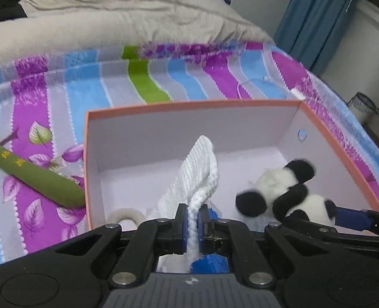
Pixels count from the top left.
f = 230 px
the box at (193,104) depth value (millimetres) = 292
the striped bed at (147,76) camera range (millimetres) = 489
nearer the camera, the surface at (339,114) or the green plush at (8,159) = green plush at (8,159)
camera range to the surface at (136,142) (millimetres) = 306
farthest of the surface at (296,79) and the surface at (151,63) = surface at (296,79)
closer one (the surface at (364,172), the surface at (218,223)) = surface at (218,223)
